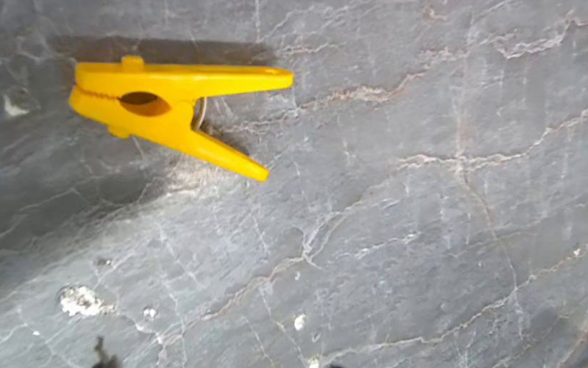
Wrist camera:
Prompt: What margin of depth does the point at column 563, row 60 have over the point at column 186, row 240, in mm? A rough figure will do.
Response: 70 mm

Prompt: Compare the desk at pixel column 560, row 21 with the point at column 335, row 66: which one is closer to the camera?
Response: The point at column 335, row 66

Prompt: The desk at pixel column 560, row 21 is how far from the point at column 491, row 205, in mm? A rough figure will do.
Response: 71 mm

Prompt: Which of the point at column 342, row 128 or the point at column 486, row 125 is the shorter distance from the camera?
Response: The point at column 342, row 128

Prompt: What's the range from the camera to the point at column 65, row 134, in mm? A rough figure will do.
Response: 106 mm

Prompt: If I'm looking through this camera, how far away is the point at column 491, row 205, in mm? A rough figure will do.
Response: 212 mm

